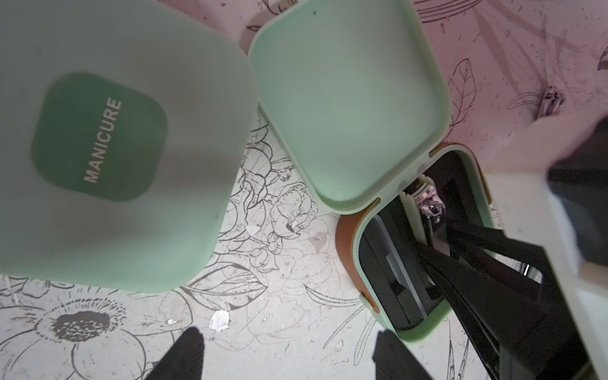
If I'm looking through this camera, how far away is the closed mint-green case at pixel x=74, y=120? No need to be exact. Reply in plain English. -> About 4 inches from the camera.
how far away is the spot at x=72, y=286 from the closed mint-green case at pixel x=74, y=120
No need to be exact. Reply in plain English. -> Straight line: 3 inches.
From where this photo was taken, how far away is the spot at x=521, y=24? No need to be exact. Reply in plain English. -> Roughly 9 inches from the viewpoint.
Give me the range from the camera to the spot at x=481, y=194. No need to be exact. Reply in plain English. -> Roughly 8 inches.
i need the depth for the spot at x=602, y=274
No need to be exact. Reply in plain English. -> Maybe 3 inches.
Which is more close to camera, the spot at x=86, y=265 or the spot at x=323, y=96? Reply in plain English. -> Looks like the spot at x=86, y=265.
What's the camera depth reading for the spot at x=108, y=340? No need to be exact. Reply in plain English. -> 6 inches or so.
